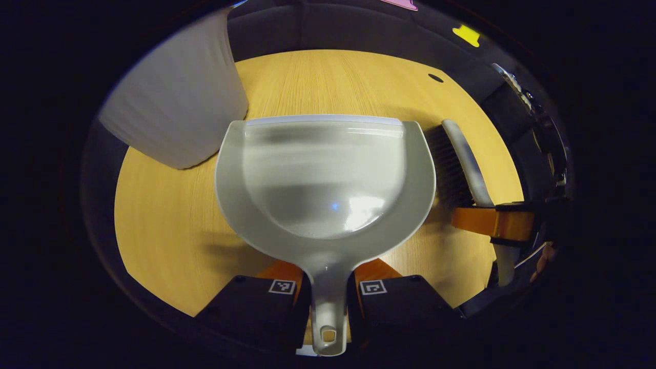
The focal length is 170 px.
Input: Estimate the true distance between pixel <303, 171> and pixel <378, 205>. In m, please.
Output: 0.077 m
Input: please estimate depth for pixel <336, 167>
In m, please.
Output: 0.147 m
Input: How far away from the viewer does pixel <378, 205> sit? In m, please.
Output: 0.143 m
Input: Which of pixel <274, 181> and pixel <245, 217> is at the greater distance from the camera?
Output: Pixel <274, 181>
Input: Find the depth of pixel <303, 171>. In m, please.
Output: 0.146 m
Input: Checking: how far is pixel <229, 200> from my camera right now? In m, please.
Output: 0.119 m
